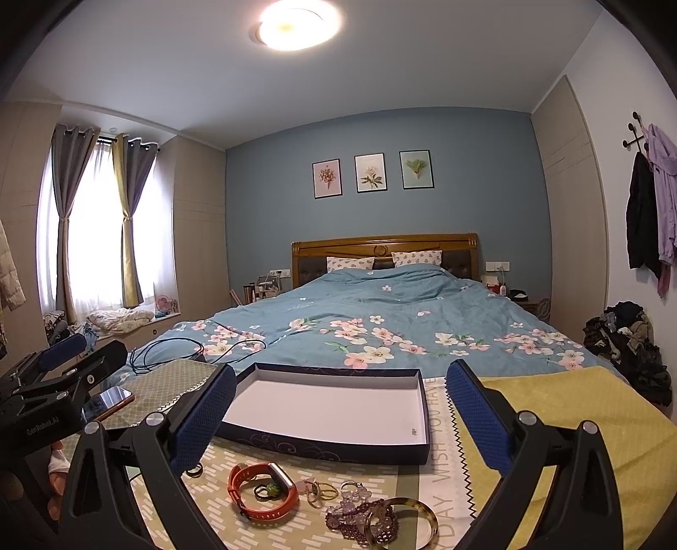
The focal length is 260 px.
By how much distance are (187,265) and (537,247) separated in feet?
11.568

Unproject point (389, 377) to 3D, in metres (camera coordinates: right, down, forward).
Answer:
(0.080, 0.139, 0.407)

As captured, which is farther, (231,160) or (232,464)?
(231,160)

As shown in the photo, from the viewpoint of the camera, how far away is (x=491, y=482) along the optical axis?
0.173 metres

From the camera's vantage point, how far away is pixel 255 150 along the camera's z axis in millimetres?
2668

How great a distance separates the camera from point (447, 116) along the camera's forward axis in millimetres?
2024

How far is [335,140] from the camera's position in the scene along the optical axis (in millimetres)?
2394

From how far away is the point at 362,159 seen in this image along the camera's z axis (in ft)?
7.701

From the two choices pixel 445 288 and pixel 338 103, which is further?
pixel 338 103

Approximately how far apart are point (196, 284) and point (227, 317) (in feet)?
5.001

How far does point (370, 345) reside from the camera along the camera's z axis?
759mm

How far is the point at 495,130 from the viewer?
6.221ft

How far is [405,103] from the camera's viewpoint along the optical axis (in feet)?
6.711

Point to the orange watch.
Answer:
(262, 491)

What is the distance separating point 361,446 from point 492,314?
1076mm

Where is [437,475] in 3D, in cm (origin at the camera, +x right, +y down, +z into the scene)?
(9.9, 18.6, 20.4)

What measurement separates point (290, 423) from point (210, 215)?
9.600ft

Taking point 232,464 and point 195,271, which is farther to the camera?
point 195,271

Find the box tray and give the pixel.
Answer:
(330, 408)
